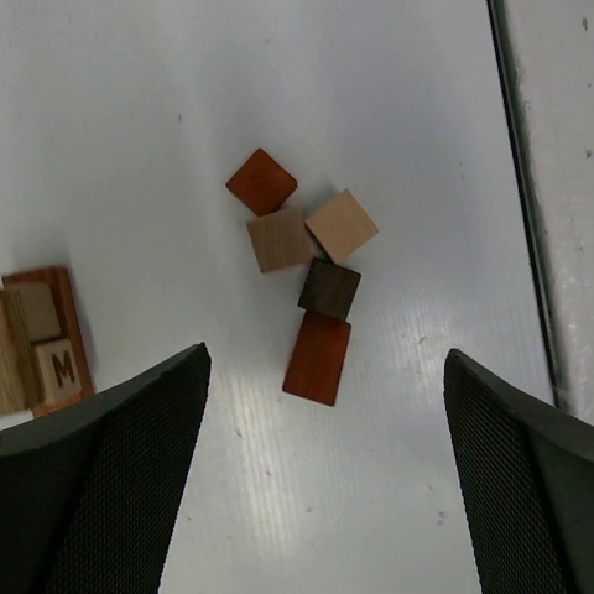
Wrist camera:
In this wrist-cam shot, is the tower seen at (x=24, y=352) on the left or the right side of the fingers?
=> left
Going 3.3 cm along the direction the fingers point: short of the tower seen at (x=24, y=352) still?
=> yes
